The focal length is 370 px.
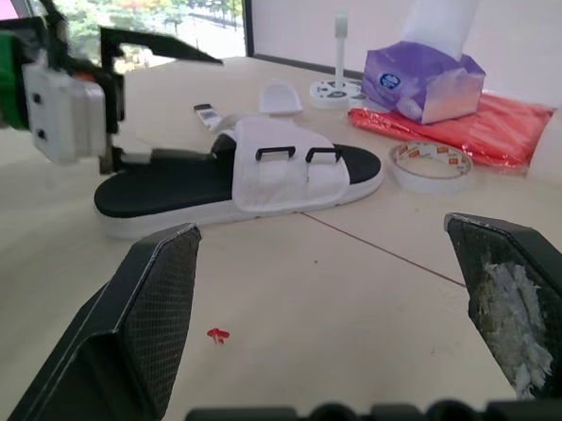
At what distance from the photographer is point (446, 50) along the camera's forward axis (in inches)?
16.55

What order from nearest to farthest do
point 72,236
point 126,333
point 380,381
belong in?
point 126,333, point 380,381, point 72,236

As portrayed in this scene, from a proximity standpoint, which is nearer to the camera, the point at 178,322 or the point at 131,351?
the point at 131,351

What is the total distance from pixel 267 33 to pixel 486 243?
91.7 centimetres

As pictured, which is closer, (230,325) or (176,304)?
(176,304)

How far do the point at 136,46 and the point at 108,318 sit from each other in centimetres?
26.1

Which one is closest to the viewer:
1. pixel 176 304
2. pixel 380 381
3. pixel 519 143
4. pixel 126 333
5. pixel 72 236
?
pixel 126 333

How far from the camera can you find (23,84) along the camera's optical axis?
0.230 m

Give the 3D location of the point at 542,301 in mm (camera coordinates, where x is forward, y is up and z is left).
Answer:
(63, -16, -46)

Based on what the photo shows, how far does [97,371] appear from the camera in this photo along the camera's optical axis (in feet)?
0.195

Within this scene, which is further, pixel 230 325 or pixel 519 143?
pixel 519 143

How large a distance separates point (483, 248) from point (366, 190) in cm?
26.5

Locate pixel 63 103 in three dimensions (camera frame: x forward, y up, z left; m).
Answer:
(0.219, 0.064, 0.129)

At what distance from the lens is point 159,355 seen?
0.234 ft

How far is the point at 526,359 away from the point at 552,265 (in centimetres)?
1.8

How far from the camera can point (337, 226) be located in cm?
30.8

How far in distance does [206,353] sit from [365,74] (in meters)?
0.407

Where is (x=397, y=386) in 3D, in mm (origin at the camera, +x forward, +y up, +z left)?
(193, -93, -62)

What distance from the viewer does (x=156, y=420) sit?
0.070 metres

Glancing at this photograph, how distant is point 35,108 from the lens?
0.225 metres

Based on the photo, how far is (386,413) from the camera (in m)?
0.050

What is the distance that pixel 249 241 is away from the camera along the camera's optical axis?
0.294m
